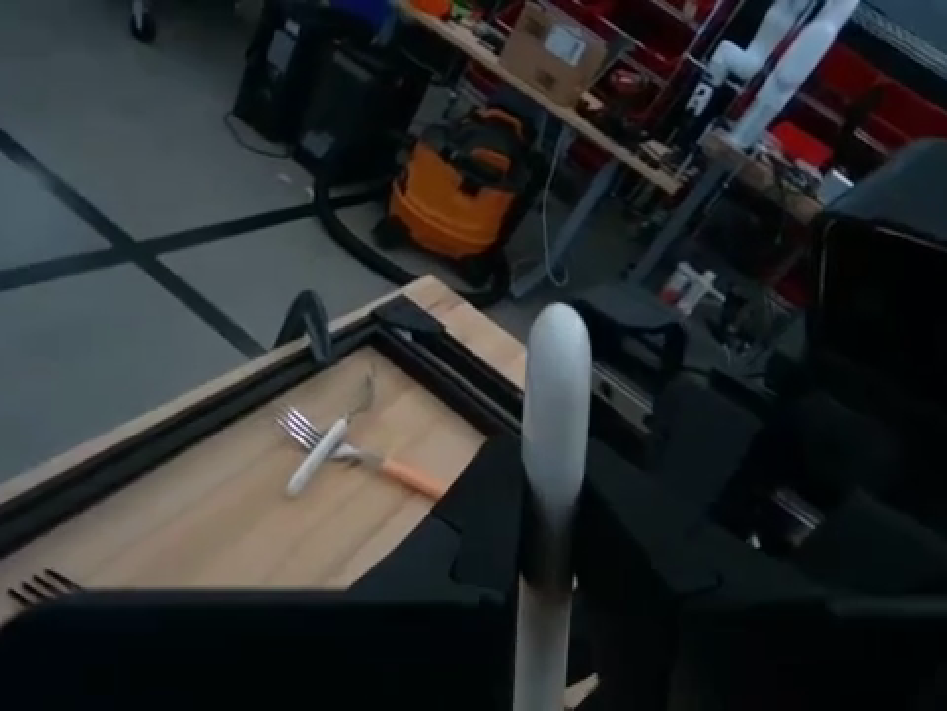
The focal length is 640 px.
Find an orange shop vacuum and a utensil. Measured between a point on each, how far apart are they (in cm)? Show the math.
Orange shop vacuum: at (468, 178), depth ≈ 249.2 cm
Utensil: at (292, 421), depth ≈ 50.1 cm
Difference in the image plane ≈ 76.1 cm
Depth difference = 249.2 − 50.1 = 199.1 cm
Total distance = √(difference in the image plane² + depth difference²) = √(76.1² + 199.1²) = 213.1 cm
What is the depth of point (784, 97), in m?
2.127
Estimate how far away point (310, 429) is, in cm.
50.5
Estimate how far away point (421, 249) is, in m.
2.709
